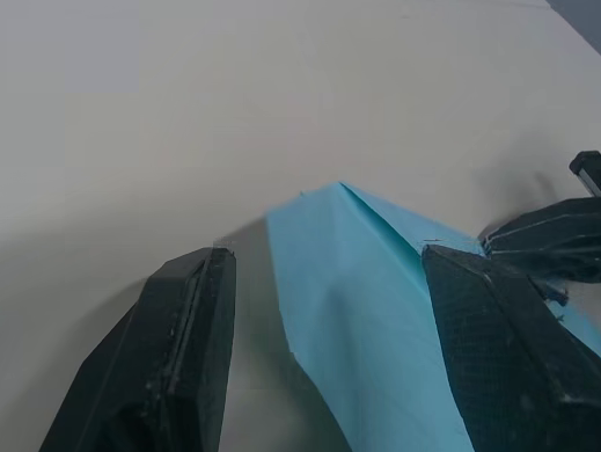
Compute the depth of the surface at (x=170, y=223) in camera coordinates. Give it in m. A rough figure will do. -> 0.12m
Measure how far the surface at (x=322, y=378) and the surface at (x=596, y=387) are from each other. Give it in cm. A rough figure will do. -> 6cm
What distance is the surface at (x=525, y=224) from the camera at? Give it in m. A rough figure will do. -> 0.19m
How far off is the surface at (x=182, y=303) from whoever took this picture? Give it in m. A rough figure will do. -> 0.07m
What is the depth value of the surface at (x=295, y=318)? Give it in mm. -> 117mm
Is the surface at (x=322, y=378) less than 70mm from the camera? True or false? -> false
